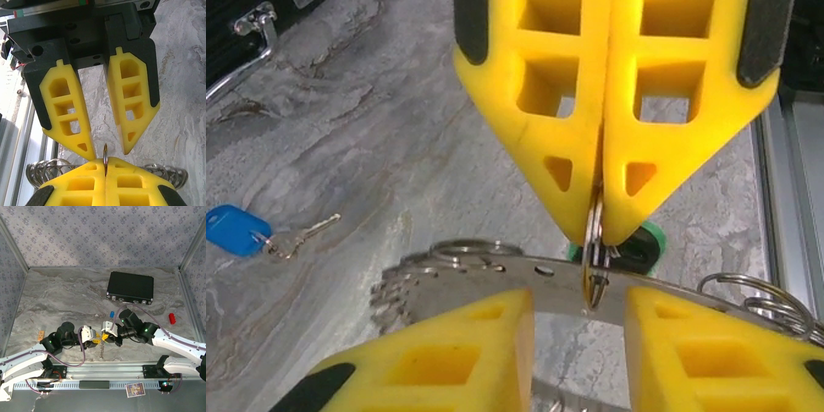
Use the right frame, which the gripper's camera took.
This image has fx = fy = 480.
Are my fingertips within 13 centimeters of the blue key near column 231, row 227?
Answer: nope
